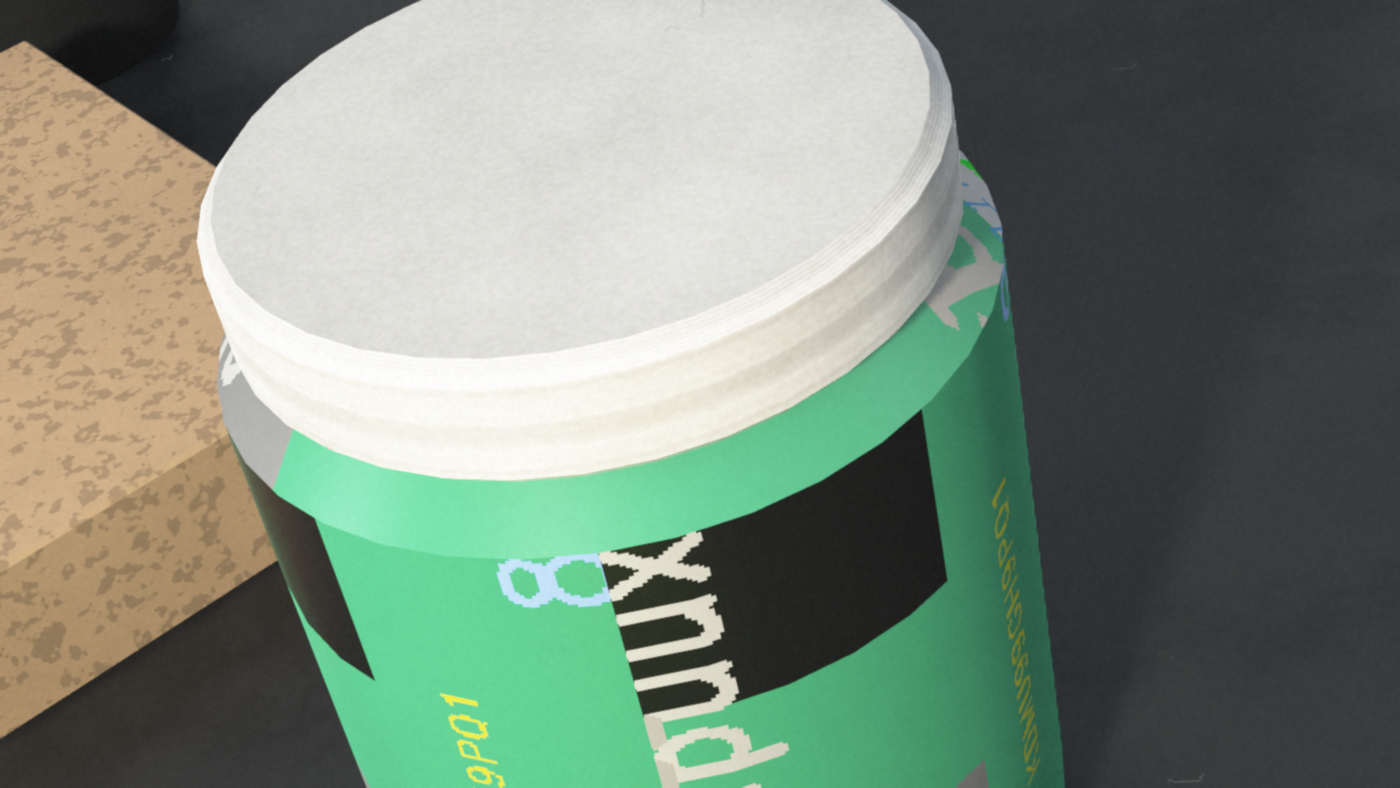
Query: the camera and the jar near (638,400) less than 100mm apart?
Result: no
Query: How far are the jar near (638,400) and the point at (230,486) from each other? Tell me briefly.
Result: It's about 155mm.
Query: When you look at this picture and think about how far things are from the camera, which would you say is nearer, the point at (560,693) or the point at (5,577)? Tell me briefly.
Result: The point at (560,693) is nearer.
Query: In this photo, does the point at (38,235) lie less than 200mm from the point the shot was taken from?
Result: no
